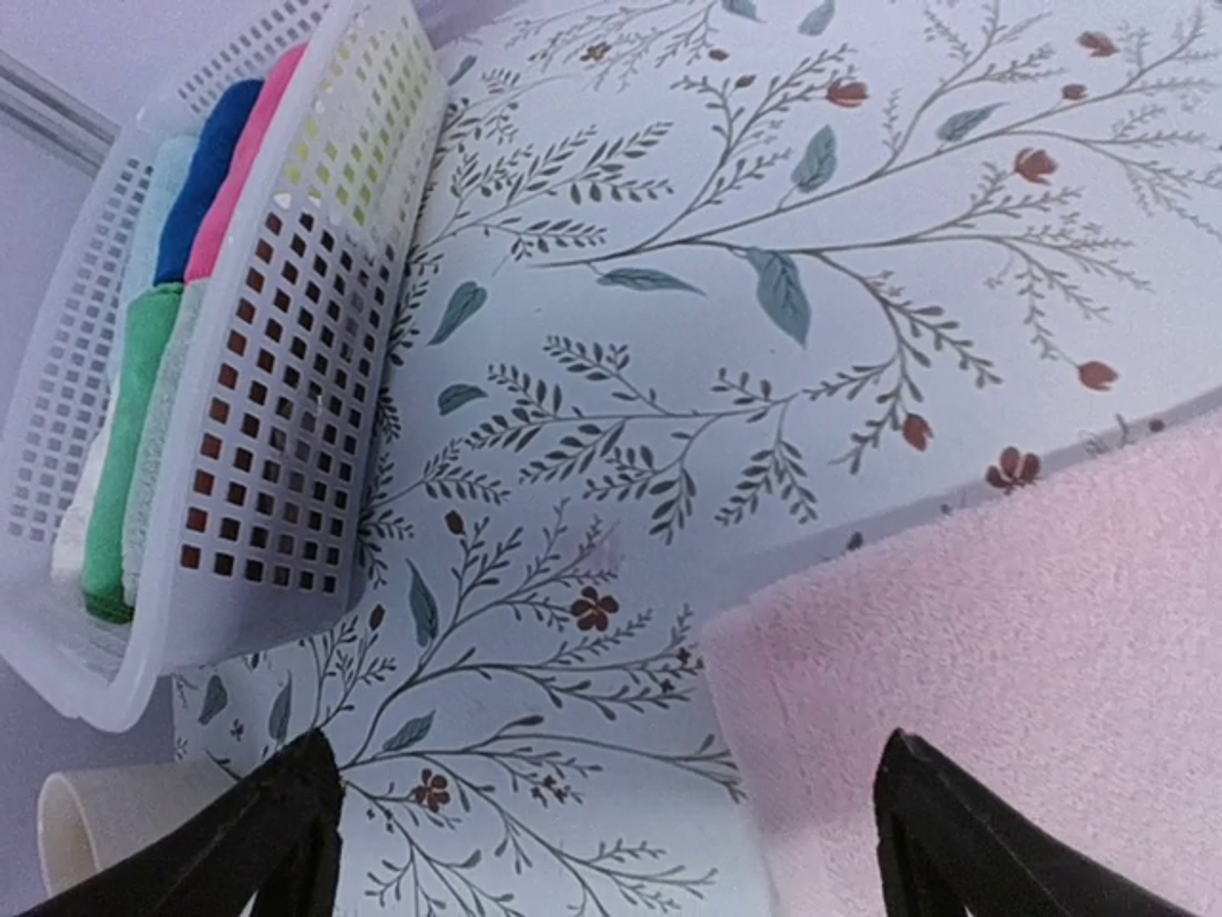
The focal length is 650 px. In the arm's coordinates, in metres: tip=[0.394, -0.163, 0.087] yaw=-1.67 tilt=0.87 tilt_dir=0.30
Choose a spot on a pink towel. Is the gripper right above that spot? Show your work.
Pink towel: at (1037, 631)
Where the gripper would land: (737, 729)
Gap right in the picture: about 0.083 m
Gap up in the picture: about 0.018 m
Picture right, in the arm's axes = (cos(yaw), sin(yaw)) = (cos(-1.67), sin(-1.67)) = (-0.099, -0.995)
Picture up, in the arm's axes = (-sin(yaw), cos(yaw)) = (0.995, -0.099)
Move = gap right * picture right + gap up * picture up = 0.083 * (-0.099, -0.995) + 0.018 * (0.995, -0.099) = (0.010, -0.084) m
Goal = tip + move = (0.394, -0.163) + (0.010, -0.084) = (0.404, -0.247) m
Distance to move = sqrt(0.010^2 + (-0.084)^2) = 0.085 m
Lined up (within 0.02 m)? 0.085 >= 0.02, so no
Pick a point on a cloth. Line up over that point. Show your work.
Cloth: at (134, 520)
Where the gripper would land: (737, 729)
Gap right in the picture: about -0.201 m
Gap up in the picture: about 0.059 m
Picture right, in the arm's axes = (cos(yaw), sin(yaw)) = (cos(-1.67), sin(-1.67)) = (-0.099, -0.995)
Picture up, in the arm's axes = (-sin(yaw), cos(yaw)) = (0.995, -0.099)
Move = gap right * picture right + gap up * picture up = -0.201 * (-0.099, -0.995) + 0.059 * (0.995, -0.099) = (0.079, 0.194) m
Goal = tip + move = (0.394, -0.163) + (0.079, 0.194) = (0.473, 0.031) m
Distance to move = sqrt(0.079^2 + 0.194^2) = 0.209 m
Lined up before moving (within 0.02 m)? 0.209 >= 0.02, so no
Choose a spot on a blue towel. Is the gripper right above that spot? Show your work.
Blue towel: at (222, 128)
Where the gripper would land: (737, 729)
Gap right in the picture: about -0.233 m
Gap up in the picture: about 0.276 m
Picture right, in the arm's axes = (cos(yaw), sin(yaw)) = (cos(-1.67), sin(-1.67)) = (-0.099, -0.995)
Picture up, in the arm's axes = (-sin(yaw), cos(yaw)) = (0.995, -0.099)
Move = gap right * picture right + gap up * picture up = -0.233 * (-0.099, -0.995) + 0.276 * (0.995, -0.099) = (0.298, 0.205) m
Goal = tip + move = (0.394, -0.163) + (0.298, 0.205) = (0.692, 0.042) m
Distance to move = sqrt(0.298^2 + 0.205^2) = 0.362 m
Lined up (within 0.02 m)? 0.362 >= 0.02, so no
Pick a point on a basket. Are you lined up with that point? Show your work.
Basket: at (252, 526)
Where the gripper would land: (737, 729)
Gap right in the picture: about -0.126 m
Gap up in the picture: about 0.054 m
Picture right, in the arm's axes = (cos(yaw), sin(yaw)) = (cos(-1.67), sin(-1.67)) = (-0.099, -0.995)
Picture up, in the arm's axes = (-sin(yaw), cos(yaw)) = (0.995, -0.099)
Move = gap right * picture right + gap up * picture up = -0.126 * (-0.099, -0.995) + 0.054 * (0.995, -0.099) = (0.066, 0.120) m
Goal = tip + move = (0.394, -0.163) + (0.066, 0.120) = (0.460, -0.043) m
Distance to move = sqrt(0.066^2 + 0.120^2) = 0.137 m
Lined up (within 0.02 m)? 0.137 >= 0.02, so no
